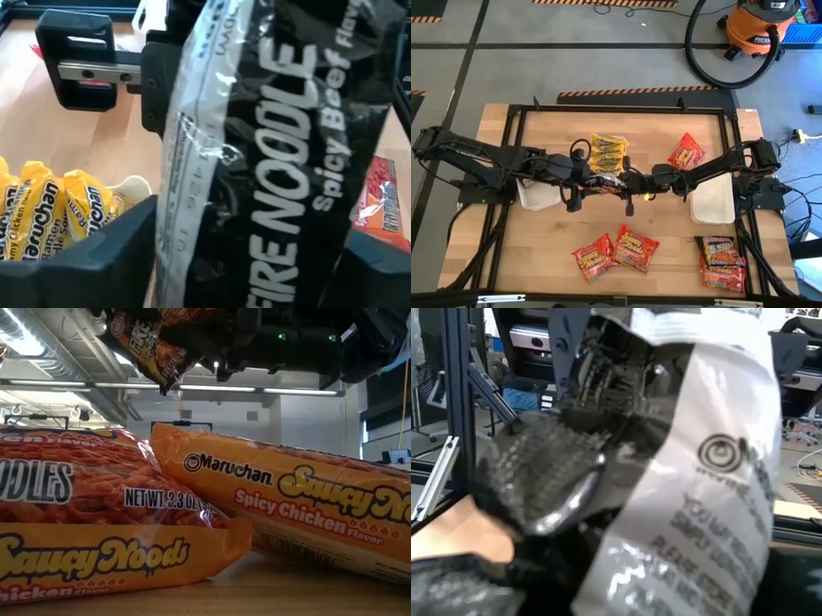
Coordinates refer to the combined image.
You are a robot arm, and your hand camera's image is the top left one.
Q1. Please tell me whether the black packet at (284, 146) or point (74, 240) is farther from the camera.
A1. Point (74, 240).

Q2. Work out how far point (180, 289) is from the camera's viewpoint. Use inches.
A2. 3 in.

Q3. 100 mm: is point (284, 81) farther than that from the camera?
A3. No.

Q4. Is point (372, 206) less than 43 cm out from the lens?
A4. Yes.

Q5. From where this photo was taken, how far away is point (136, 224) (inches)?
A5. 3 in.

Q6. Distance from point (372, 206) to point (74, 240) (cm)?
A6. 30 cm.

